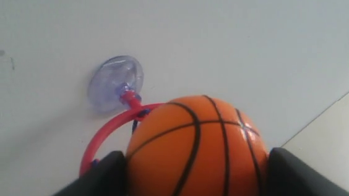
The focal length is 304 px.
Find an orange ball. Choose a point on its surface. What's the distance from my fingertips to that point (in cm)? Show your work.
Where the fingertips would meet: pixel (201, 184), depth: about 12.0 cm
Orange ball: pixel (197, 170), depth: about 10.1 cm
Ahead = object depth - fingertip depth = 10.1 - 12.0 = -1.9 cm
Right of the fingertips: about -0.2 cm
Down from the fingertips: about -1.0 cm
Distance = sqrt(ahead^2 + right^2 + down^2) = sqrt((-1.9)^2 + (-0.2)^2 + (-1.0)^2) = 2.2 cm
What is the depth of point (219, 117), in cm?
11.1
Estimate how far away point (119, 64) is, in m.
0.176
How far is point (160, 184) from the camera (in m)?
0.103
